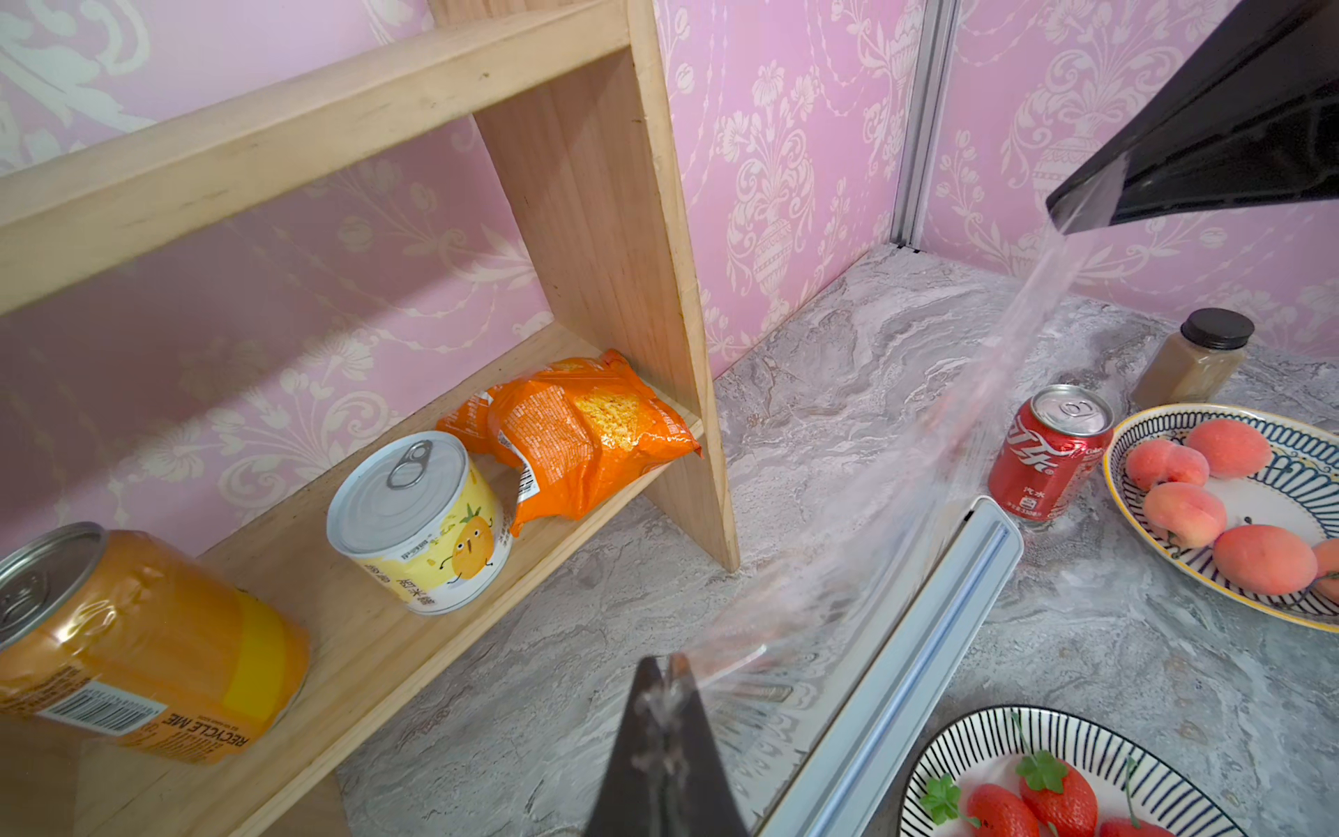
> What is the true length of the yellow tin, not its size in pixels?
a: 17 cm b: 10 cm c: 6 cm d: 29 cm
b
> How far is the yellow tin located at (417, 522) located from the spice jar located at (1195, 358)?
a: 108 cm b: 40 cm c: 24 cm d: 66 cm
d
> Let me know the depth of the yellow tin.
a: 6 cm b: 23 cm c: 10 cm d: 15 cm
b
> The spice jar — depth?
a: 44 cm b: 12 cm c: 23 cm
a
